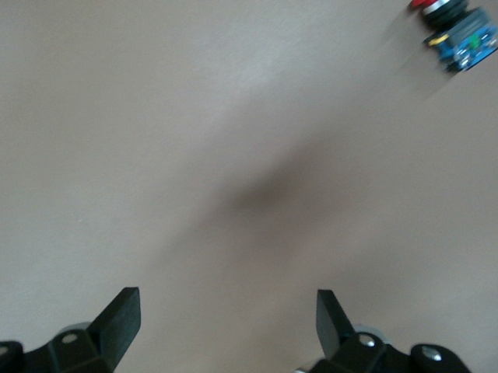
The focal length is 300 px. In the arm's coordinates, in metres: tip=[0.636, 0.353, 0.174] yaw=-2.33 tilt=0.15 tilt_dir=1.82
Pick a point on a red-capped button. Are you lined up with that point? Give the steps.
Red-capped button: pixel (445, 12)
Going straight down, the gripper lands at: (252, 203)
Offset right in the picture ~ 0.168 m
Offset up in the picture ~ 0.179 m
Picture right, in the arm's axes = (cos(yaw), sin(yaw)) = (cos(-2.33), sin(-2.33)) = (-0.688, -0.725)
Picture up, in the arm's axes = (-sin(yaw), cos(yaw)) = (0.725, -0.688)
Move = offset right * picture right + offset up * picture up = 0.168 * (-0.688, -0.725) + 0.179 * (0.725, -0.688) = (0.014, -0.245) m
Goal = tip + move = (0.636, 0.353) + (0.014, -0.245) = (0.650, 0.108) m
Distance to move = sqrt(0.014**2 + (-0.245)**2) = 0.245 m
Lined up (within 0.02 m)? 0.245 >= 0.02, so no
